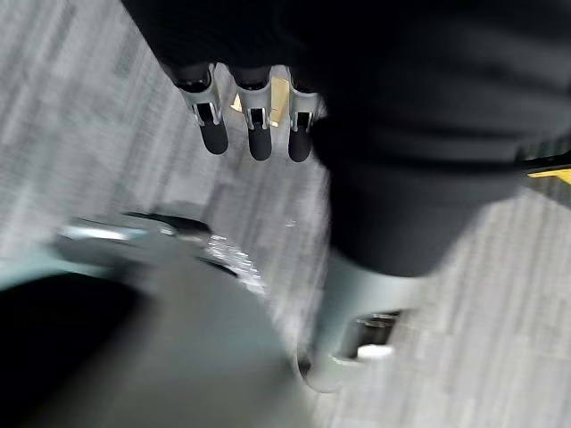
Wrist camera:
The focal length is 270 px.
**Question:** Give me the direct distance from the spot at pixel (306, 361) to the spot at pixel (251, 347). I need it in inches. Digits only.
**Answer:** 1.1

**Question:** Going by depth from the camera, is the spot at pixel (306, 361) the nearer one relative to the spot at pixel (155, 36)? Write 1 for yes and 0 for no.
**Answer:** 0

**Question:** How far apart, point to point, are the spot at pixel (523, 278) and the spot at pixel (551, 239) (inches)? Digits only.
**Answer:** 6.4

**Question:** Need to know the nearer one: the spot at pixel (256, 108) or the spot at pixel (523, 278).
**Answer:** spot at pixel (256, 108)

**Question:** What's the depth of the spot at pixel (551, 239) in this frame (inches)? Digits only.
**Answer:** 33.6

**Question:** Tell which is farther away: the spot at pixel (158, 411) or the spot at pixel (251, 347).
**Answer:** spot at pixel (251, 347)

**Question:** If I drew a straight line from the spot at pixel (158, 411) to the spot at pixel (256, 108), how long would it be (inches)? Digits only.
**Answer:** 5.7

